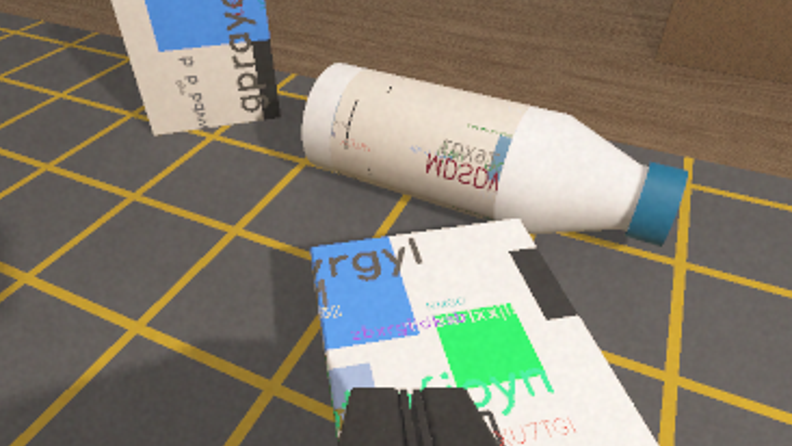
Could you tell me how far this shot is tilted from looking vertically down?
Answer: 49 deg
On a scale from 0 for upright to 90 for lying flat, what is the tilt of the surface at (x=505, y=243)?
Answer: 90 deg
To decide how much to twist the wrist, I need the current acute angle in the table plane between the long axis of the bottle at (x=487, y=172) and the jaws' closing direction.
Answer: 29 deg
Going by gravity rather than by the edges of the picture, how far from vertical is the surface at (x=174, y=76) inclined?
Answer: 0 deg
